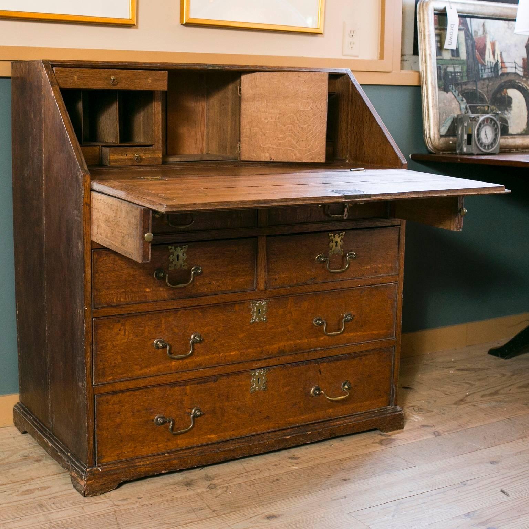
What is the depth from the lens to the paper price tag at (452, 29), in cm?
322.1
